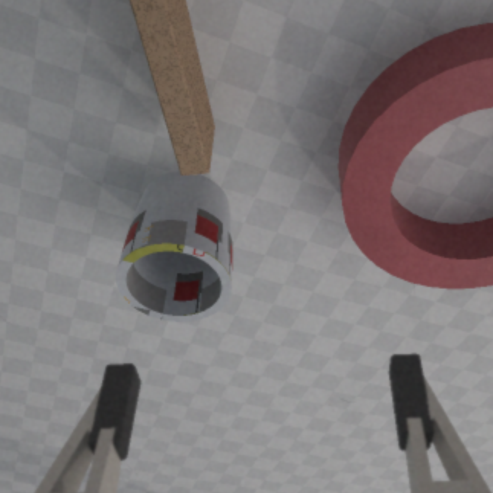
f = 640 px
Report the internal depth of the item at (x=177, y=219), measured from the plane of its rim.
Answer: approx. 4.3 centimetres
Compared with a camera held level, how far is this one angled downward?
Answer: approx. 47°
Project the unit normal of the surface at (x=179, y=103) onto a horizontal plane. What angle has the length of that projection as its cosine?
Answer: approx. 89°
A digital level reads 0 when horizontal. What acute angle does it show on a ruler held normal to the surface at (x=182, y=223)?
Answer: approx. 2°
